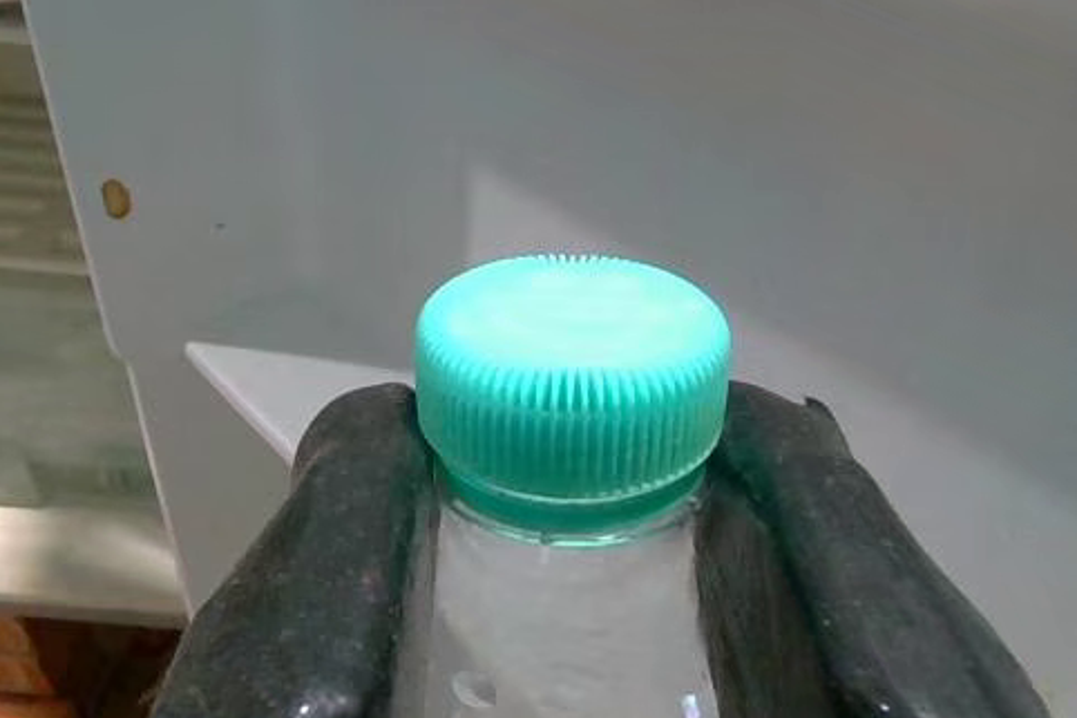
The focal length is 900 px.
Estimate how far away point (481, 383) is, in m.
0.075
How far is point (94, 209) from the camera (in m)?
0.314
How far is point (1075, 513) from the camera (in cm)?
16.8
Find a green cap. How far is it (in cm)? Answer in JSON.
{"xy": [568, 385], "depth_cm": 7.2}
